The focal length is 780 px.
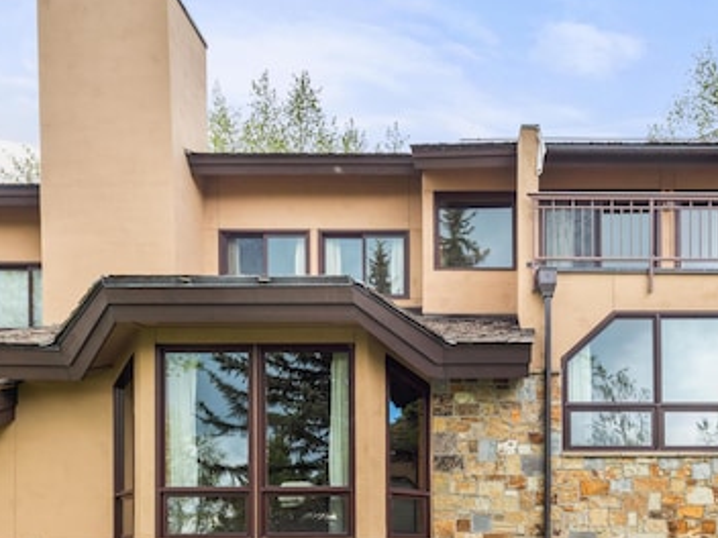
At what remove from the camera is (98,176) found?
1260 centimetres

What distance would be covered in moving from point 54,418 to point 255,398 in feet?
9.38

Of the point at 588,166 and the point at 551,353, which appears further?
the point at 588,166

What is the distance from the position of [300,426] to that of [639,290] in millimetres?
4740

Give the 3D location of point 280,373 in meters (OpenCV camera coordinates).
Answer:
(-0.94, 1.30, 9.78)

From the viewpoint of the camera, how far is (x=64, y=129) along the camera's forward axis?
41.9 feet

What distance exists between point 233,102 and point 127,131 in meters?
12.5

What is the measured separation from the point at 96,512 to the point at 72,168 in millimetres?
5260

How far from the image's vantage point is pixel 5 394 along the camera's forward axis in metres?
10.6

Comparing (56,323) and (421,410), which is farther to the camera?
(56,323)

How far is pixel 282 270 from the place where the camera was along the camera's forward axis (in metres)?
13.0

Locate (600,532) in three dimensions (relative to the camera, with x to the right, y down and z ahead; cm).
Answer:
(309, 340, 954)

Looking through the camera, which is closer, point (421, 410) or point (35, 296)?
point (421, 410)

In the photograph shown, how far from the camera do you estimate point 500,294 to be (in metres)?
11.9

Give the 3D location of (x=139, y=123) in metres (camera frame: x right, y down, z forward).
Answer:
(-3.27, -2.20, 12.54)

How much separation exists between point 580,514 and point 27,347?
719 centimetres

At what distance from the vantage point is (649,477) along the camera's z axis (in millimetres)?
9537

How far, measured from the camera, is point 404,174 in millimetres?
12477

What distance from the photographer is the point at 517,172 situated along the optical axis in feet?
37.7

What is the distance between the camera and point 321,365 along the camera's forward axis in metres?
9.73

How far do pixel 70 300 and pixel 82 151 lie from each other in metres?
2.27
